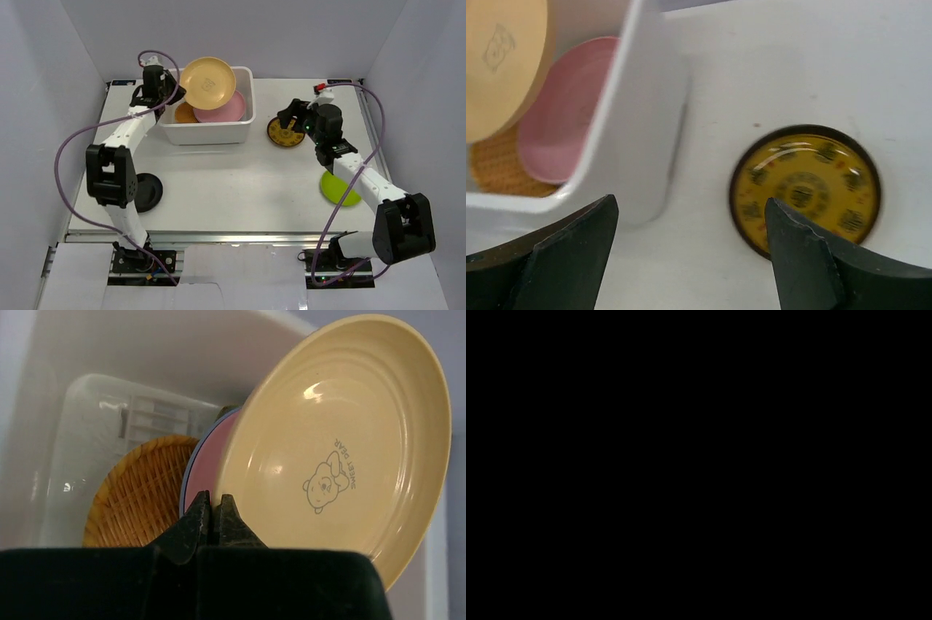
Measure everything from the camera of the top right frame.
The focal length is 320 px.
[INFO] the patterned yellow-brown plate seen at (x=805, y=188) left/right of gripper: right
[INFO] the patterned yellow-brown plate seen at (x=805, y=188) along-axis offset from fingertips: 112mm
